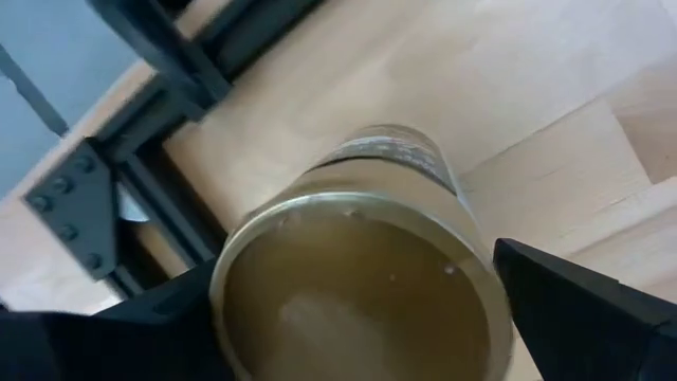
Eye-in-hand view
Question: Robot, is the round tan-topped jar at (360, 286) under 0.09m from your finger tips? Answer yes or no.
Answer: Yes

